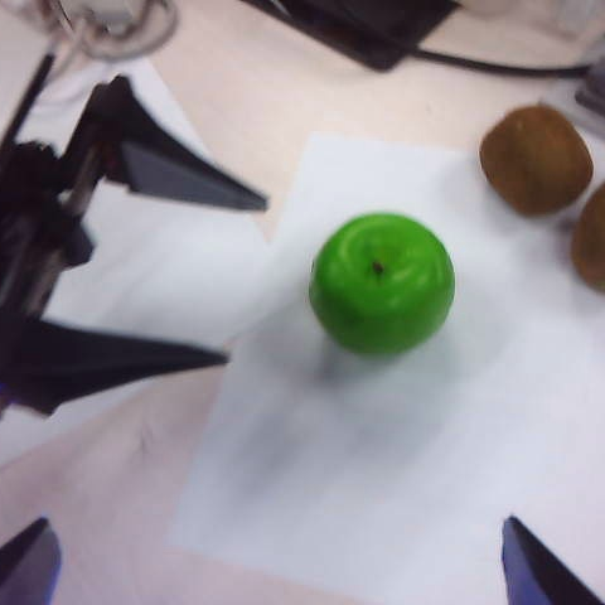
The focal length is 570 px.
- To reach the green apple, which way would the kiwi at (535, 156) need to slide across the image, right or left? Return JSON.
- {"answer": "left"}
- Would moving the gripper ahead by 9 cm carry its fingertips past the green apple? Return JSON.
- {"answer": false}
- To drag the kiwi across to the green apple, does it go up or down in the image? Return JSON.
- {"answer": "down"}
